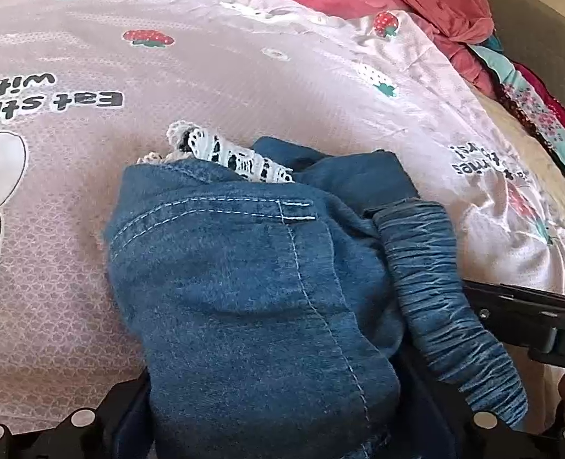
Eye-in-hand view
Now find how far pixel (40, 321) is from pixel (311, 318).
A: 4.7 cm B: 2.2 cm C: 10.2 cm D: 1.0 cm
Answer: C
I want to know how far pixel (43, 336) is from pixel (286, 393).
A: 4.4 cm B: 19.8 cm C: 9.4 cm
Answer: C
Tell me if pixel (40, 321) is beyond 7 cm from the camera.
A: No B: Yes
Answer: B
